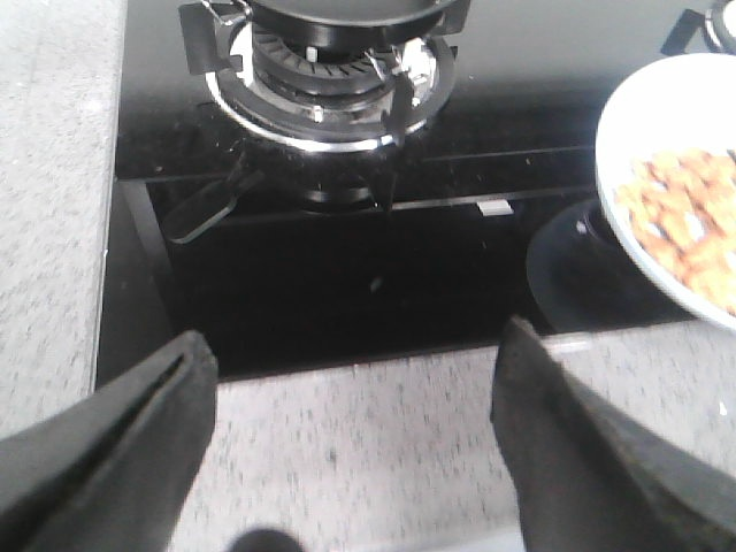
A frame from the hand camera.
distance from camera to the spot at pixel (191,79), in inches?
16.1 inches.
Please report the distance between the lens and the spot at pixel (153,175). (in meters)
0.353 meters.
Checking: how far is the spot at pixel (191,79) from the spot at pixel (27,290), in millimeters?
187 millimeters.
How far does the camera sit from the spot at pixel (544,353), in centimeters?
9.9 centimeters.
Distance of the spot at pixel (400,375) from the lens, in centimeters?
29.2 centimeters.
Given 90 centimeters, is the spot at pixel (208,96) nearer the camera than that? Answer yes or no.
Yes.
